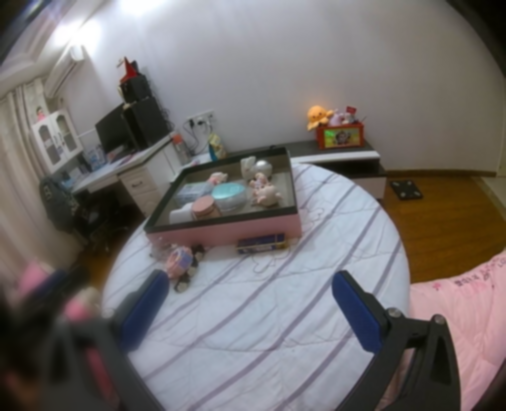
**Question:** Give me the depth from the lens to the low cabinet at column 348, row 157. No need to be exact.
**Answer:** About 103 centimetres.

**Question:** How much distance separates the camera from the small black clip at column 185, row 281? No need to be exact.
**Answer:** About 27 centimetres.

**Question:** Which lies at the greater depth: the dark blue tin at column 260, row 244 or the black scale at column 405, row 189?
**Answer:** The black scale.

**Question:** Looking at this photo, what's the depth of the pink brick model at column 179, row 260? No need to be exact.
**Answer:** About 27 centimetres.

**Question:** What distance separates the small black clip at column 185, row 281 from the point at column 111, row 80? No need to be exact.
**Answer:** About 201 centimetres.

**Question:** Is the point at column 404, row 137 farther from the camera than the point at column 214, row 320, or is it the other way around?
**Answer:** The point at column 404, row 137.

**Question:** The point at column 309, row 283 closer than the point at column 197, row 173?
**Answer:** Yes.

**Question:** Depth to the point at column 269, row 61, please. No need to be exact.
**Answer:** About 101 centimetres.

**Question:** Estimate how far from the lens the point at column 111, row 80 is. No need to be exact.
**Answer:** About 114 centimetres.

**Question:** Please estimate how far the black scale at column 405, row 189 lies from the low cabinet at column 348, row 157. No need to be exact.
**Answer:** About 71 centimetres.

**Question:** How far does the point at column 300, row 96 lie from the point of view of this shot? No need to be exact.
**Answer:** About 115 centimetres.

